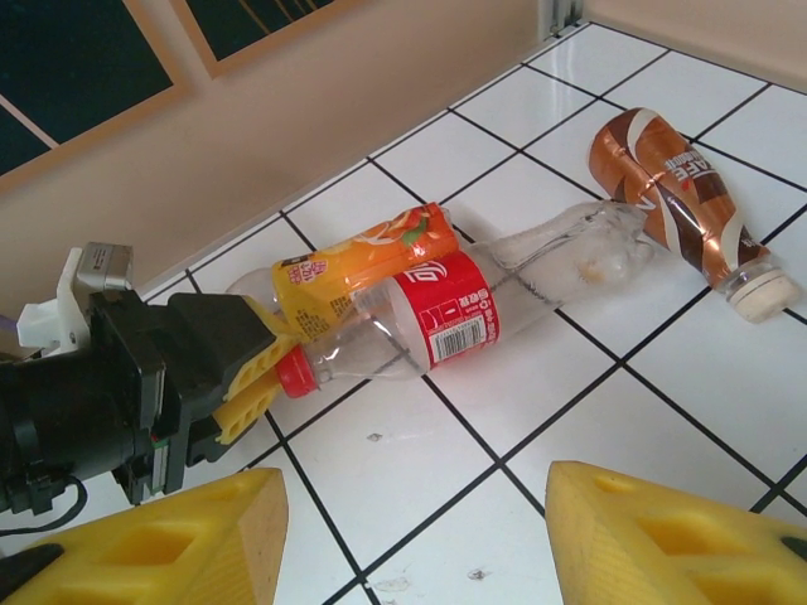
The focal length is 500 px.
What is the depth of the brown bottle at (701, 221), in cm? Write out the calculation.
True size ≈ 16.4 cm
Edge pixels: (605, 125), (785, 305)
Size in the image = √((785 − 605)² + (305 − 125)²) = 255 px
Depth = focal length × true size / size in the image = 500 × 16.4 / 255 = 32.2 cm
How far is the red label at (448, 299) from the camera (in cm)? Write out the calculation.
True size ≈ 5.4 cm
Edge pixels: (433, 261), (469, 349)
Size in the image = √((469 − 433)² + (349 − 261)²) = 95 px
Depth = focal length × true size / size in the image = 500 × 5.4 / 95 = 28.4 cm
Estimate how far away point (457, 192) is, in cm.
43.4
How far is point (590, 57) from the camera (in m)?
0.51
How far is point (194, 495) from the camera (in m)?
0.08
